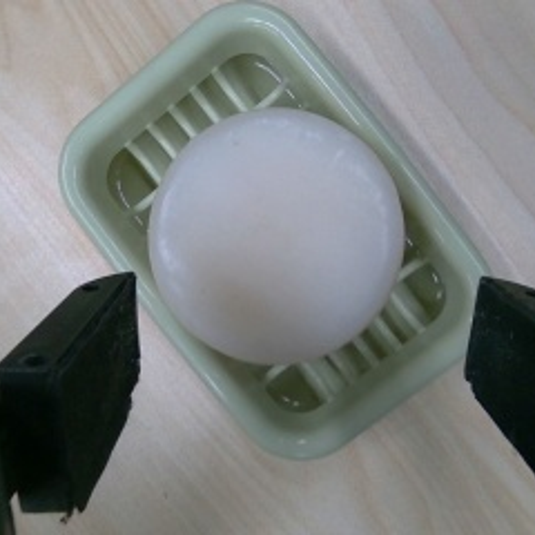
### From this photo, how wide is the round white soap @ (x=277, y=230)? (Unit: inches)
2.4 inches.

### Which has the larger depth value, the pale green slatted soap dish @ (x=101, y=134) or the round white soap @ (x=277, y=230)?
The pale green slatted soap dish.

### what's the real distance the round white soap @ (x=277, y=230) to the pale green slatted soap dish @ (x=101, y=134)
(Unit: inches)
2.4 inches.

